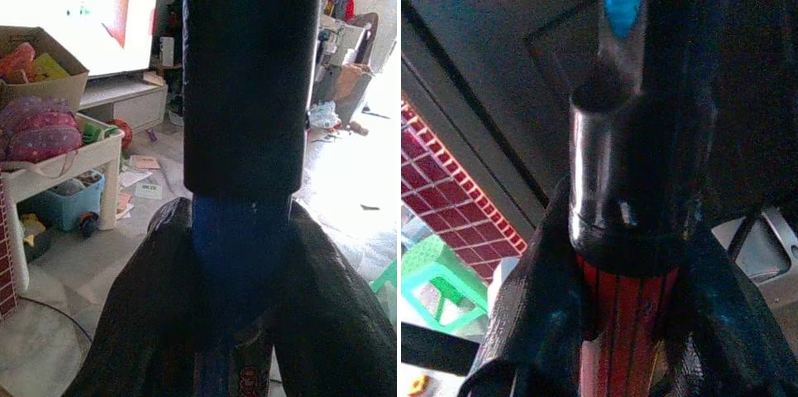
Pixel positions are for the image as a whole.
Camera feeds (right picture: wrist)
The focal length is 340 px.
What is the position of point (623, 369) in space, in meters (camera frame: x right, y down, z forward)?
(0.006, 0.040, 0.080)

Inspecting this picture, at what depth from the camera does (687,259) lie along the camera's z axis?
69 millimetres

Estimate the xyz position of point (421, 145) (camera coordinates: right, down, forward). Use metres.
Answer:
(-0.312, -0.094, 0.584)

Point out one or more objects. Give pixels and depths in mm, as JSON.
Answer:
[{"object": "dustpan", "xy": [623, 332], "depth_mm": 70}]

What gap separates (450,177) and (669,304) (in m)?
0.625

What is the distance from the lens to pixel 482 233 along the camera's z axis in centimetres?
70.4

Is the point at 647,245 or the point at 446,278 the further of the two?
the point at 446,278

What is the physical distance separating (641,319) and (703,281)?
0.015 metres

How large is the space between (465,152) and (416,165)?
4.28 inches

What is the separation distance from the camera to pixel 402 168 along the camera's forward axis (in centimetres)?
62.0

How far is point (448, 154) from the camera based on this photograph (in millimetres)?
595

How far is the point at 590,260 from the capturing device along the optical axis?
6.3cm

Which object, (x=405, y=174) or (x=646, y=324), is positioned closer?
(x=646, y=324)

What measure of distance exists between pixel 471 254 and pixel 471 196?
0.568 feet

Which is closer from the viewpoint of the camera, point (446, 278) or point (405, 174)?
point (405, 174)

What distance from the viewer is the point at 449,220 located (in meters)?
0.689

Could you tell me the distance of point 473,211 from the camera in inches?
26.38

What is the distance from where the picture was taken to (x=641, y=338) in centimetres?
7.2
